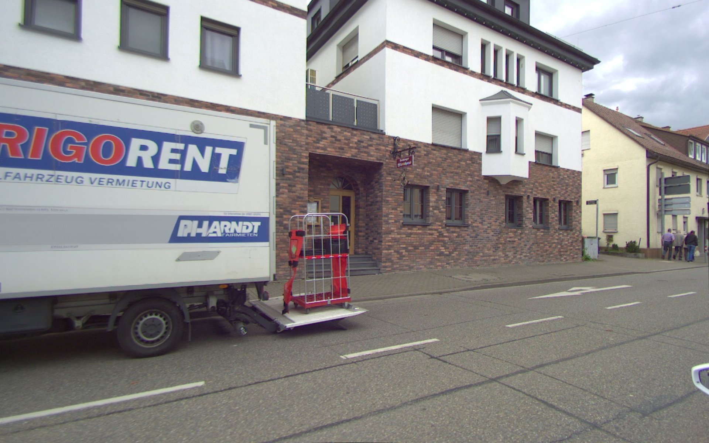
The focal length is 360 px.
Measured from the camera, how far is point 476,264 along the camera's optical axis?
45.2ft

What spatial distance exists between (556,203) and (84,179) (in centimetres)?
1811

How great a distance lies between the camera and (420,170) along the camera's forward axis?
12405mm

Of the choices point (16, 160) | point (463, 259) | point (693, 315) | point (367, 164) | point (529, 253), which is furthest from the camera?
point (529, 253)

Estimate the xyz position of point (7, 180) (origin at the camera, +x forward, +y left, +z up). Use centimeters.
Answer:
(366, 352, 42)

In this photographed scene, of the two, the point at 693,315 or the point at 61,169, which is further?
the point at 693,315

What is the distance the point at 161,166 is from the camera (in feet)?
14.2

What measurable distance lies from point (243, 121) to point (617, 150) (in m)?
25.4

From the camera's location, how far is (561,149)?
1691cm

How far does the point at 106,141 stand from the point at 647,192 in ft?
89.1

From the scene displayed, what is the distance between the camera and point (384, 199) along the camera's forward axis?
1164 centimetres

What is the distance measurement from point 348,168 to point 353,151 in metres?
1.16

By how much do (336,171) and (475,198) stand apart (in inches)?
217

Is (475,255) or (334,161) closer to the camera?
(334,161)

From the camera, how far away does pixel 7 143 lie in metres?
3.67

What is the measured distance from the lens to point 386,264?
38.3 feet

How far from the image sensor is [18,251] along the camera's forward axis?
12.1 feet

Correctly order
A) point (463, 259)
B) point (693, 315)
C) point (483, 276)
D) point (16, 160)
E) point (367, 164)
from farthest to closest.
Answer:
point (463, 259)
point (367, 164)
point (483, 276)
point (693, 315)
point (16, 160)

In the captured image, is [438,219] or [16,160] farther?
[438,219]

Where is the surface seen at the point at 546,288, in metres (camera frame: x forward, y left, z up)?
(9.63, -5.01, -1.63)

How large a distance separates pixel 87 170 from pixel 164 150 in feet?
2.63

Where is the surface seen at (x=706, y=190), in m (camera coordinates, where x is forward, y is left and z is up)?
(27.48, -26.42, 2.47)

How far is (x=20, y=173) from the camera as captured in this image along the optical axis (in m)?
3.70
